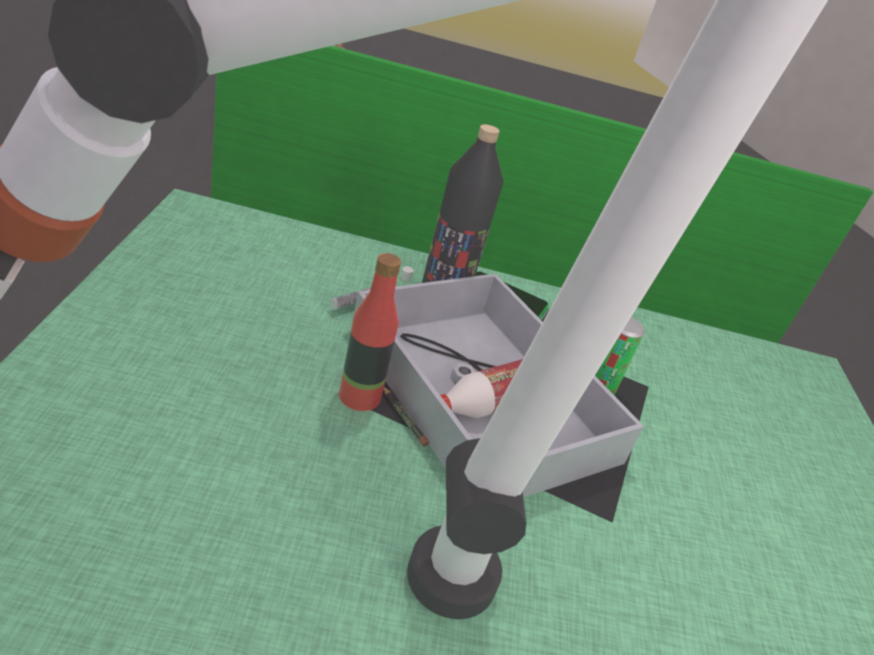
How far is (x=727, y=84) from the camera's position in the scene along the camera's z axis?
0.469m

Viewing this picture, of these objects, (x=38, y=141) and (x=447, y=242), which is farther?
(x=447, y=242)

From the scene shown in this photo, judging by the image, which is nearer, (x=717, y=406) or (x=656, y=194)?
(x=656, y=194)

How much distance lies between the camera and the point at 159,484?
84.5 cm

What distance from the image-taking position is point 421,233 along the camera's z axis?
5.374ft

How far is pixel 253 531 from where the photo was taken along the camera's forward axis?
0.822m

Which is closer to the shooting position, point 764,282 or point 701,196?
point 701,196

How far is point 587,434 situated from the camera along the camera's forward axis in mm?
1076

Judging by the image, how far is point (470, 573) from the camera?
77.4 cm

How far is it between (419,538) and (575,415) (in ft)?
1.232

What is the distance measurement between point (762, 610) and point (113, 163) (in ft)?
2.843

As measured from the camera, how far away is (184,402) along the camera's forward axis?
954 millimetres

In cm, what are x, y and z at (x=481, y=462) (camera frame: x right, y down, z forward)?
(4.3, 12.9, 69.5)

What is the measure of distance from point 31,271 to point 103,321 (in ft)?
4.387

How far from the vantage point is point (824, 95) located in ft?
13.935

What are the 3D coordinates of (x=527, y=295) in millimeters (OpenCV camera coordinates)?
(167, -60, 1344)

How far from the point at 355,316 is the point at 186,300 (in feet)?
1.093
